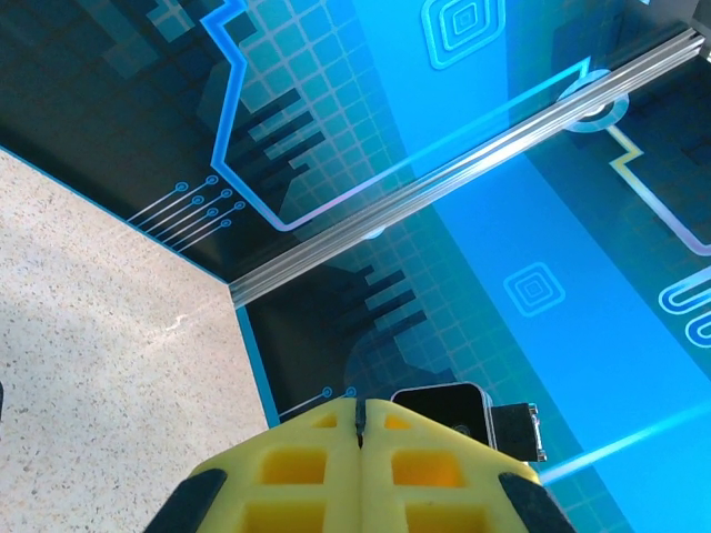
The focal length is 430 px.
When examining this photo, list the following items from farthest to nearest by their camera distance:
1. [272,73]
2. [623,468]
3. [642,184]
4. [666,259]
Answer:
[642,184], [666,259], [623,468], [272,73]

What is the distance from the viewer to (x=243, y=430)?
24.00 inches

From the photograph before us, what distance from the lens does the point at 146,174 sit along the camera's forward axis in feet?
1.89

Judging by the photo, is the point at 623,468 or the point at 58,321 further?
the point at 623,468

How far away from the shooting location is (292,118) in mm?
597

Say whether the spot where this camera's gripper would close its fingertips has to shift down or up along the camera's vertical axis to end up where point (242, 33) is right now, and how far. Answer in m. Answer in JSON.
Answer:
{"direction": "up", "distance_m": 0.293}

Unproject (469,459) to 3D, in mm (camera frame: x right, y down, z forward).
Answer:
(18, 30, 66)

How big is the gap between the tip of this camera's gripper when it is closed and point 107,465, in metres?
0.38

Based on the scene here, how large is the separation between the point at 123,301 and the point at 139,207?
0.17m

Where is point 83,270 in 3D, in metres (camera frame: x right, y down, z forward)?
(-0.299, 0.005, 0.472)

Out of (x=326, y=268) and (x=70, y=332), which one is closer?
(x=70, y=332)

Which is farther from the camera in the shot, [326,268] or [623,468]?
[326,268]

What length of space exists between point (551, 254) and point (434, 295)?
20.2 cm

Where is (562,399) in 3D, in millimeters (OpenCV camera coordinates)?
(302, 194, 625)

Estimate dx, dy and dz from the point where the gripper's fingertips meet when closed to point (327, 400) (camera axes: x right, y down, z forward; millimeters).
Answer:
(-50, 196, 647)

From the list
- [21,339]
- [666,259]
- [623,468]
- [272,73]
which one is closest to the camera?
[21,339]

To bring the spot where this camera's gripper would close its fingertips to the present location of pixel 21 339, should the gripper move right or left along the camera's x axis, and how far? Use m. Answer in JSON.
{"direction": "left", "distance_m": 0.282}

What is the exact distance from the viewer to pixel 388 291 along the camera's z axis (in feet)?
2.56

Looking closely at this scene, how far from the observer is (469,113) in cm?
72.1

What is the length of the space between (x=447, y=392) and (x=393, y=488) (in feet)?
0.46

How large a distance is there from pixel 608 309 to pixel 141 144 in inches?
27.30

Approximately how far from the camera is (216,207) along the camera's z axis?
67.5 cm

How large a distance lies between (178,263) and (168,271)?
0.136ft

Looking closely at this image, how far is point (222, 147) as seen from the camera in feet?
1.94

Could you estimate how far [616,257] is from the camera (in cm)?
67.1

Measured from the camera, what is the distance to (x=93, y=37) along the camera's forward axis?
42.3cm

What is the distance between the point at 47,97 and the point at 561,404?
0.75 metres
